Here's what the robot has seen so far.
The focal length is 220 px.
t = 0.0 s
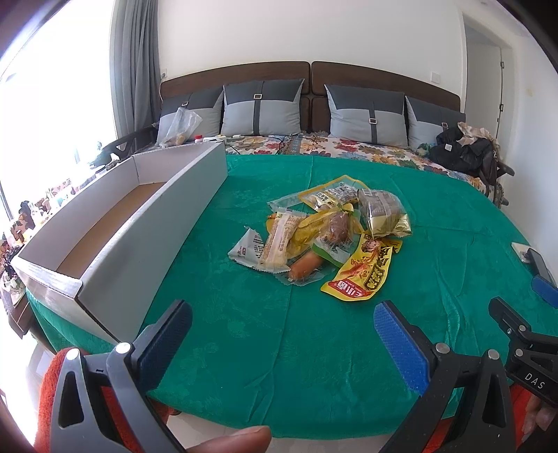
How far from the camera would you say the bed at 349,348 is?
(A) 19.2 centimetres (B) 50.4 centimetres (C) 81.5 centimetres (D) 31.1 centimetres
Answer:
A
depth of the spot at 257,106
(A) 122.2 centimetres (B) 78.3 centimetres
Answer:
A
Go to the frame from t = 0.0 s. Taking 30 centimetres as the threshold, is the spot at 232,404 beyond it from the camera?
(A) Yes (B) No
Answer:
B
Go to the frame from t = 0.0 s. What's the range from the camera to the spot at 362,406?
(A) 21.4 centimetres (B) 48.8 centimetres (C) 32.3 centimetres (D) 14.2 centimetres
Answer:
D
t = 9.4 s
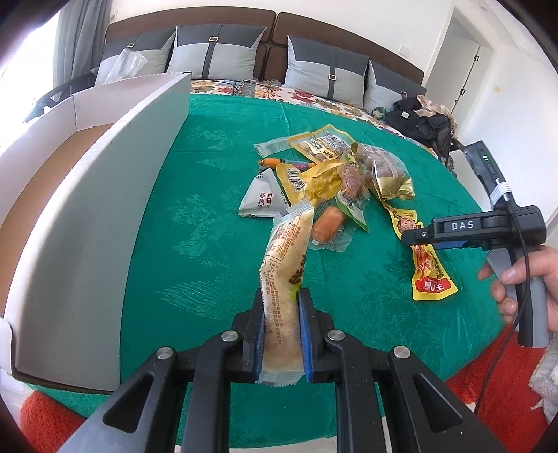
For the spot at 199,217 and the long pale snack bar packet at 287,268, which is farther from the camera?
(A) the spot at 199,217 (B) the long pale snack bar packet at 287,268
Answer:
A
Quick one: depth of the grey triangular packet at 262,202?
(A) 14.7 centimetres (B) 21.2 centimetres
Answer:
B
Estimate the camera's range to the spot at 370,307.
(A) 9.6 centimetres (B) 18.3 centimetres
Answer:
B
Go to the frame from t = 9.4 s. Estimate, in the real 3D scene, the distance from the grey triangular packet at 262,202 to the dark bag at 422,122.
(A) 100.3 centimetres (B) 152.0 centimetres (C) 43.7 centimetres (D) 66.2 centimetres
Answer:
B
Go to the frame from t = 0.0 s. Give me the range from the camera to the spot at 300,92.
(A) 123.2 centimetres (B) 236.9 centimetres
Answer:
A
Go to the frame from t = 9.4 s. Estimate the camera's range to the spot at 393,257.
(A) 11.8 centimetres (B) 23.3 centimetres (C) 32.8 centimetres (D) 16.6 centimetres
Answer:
B
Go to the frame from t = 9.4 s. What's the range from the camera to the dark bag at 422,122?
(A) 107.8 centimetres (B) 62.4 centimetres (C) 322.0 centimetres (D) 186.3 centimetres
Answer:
A
